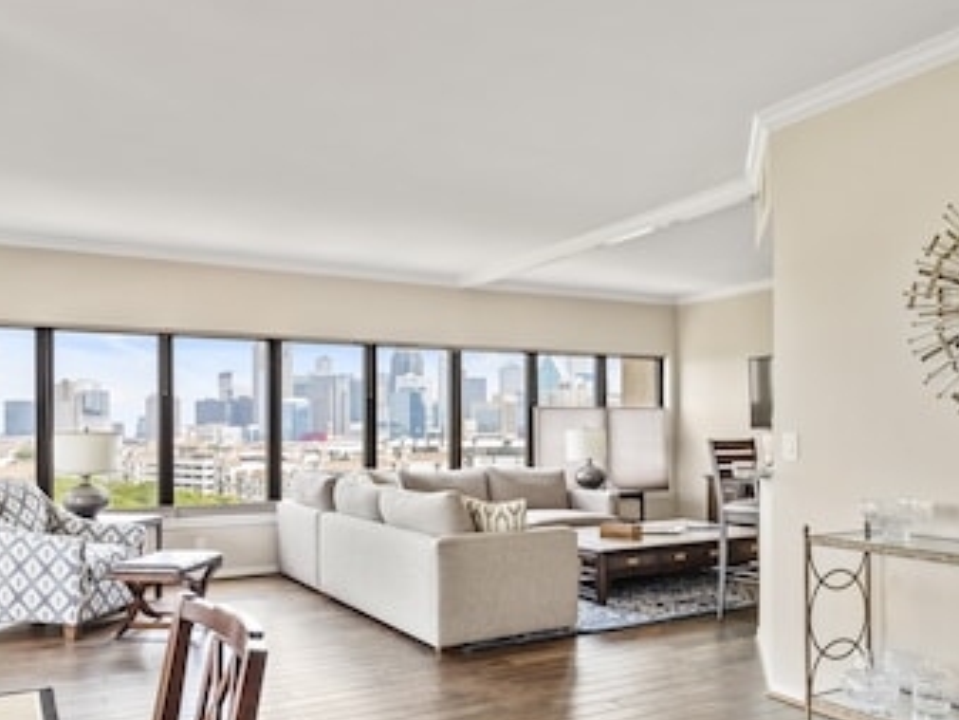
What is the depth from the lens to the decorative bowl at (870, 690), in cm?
320.8
